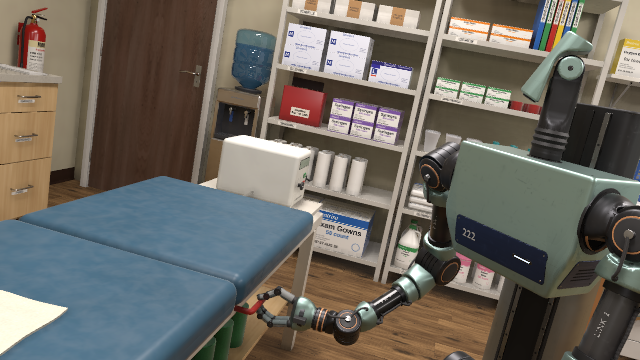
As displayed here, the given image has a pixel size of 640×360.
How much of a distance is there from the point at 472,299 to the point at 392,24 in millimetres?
1763

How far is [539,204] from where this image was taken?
979 mm

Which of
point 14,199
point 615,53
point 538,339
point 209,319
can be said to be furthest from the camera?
point 615,53

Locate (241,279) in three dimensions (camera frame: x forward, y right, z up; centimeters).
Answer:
(124.1, -18.7, -23.7)

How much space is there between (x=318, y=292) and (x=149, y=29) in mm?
2229

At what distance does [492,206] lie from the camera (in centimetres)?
106.8

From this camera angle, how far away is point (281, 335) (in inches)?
94.46

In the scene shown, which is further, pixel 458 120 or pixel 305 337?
pixel 458 120

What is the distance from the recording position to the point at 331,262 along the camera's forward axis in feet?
11.33

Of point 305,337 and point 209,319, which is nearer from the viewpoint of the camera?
point 209,319

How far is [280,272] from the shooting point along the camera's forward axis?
312.2 centimetres

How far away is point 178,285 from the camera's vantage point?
3.683ft

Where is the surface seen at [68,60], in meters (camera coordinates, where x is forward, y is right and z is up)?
(3.817, -1.839, 0.874)

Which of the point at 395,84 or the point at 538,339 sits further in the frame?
the point at 395,84

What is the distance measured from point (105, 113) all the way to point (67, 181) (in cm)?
65.5

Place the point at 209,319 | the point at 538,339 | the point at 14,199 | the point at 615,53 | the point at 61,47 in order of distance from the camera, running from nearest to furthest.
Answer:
1. the point at 209,319
2. the point at 538,339
3. the point at 14,199
4. the point at 615,53
5. the point at 61,47

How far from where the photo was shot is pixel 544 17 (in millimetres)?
2842

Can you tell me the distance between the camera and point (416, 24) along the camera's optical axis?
3000 millimetres

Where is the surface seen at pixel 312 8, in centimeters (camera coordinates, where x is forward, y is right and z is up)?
(312.0, -4.5, 102.5)

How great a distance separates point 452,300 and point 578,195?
7.980 feet

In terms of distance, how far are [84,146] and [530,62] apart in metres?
3.23

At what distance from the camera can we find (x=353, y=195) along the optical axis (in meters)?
3.24

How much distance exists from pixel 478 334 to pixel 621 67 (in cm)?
168.8
